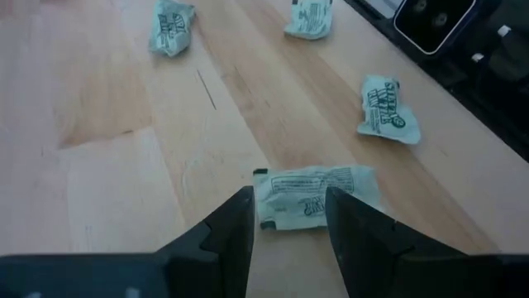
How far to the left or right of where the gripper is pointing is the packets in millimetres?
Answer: 10 right
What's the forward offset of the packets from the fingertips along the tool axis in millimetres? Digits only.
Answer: 10
